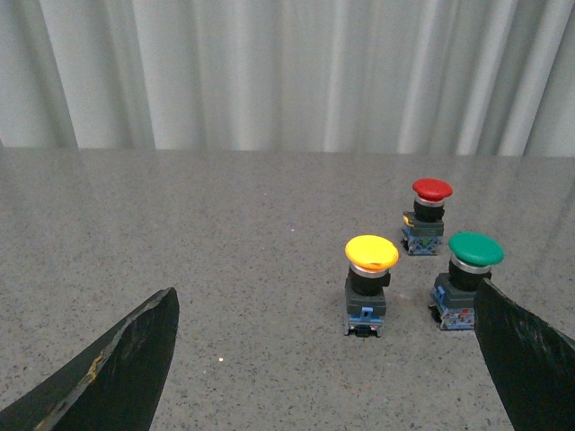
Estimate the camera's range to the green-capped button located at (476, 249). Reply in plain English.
Its depth is about 272 millimetres.
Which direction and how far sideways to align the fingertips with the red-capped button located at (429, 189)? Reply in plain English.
Something like 135 millimetres right.
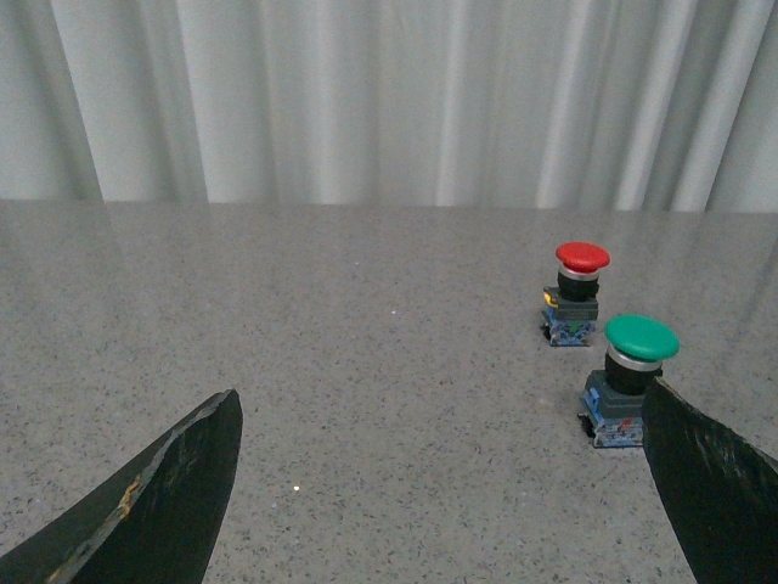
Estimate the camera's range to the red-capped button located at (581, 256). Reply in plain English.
Its depth is about 359 millimetres.
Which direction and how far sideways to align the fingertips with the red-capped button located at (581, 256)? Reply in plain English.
Something like 135 millimetres right.
